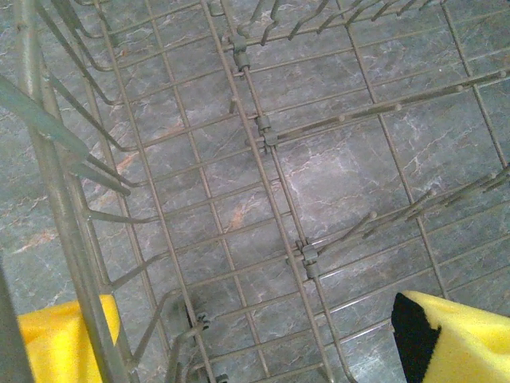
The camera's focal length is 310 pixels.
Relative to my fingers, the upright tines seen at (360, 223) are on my right.
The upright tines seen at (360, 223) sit 30.2 centimetres from the camera.
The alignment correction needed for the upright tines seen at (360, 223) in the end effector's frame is 10.1 centimetres right and 8.7 centimetres down.
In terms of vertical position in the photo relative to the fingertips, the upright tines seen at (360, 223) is further up.
